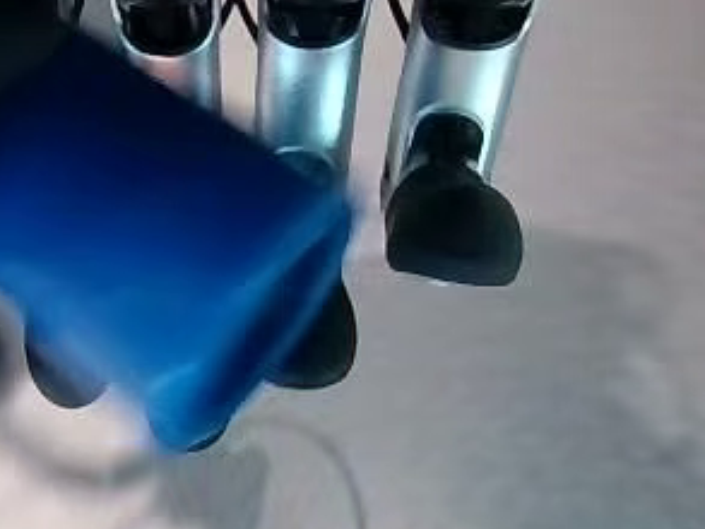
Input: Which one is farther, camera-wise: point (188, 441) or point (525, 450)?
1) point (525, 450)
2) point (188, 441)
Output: 1
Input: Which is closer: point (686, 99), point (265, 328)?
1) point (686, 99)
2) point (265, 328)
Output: 2
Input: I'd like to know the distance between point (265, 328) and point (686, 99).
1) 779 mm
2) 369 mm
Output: 2
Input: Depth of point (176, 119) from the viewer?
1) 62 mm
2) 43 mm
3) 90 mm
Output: 3
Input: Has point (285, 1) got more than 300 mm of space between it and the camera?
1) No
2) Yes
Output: 1
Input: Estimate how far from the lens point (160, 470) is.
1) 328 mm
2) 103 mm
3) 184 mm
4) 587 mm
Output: 1
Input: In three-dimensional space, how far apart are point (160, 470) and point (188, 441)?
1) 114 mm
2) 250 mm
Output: 2
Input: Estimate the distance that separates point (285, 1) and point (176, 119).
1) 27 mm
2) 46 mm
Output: 2
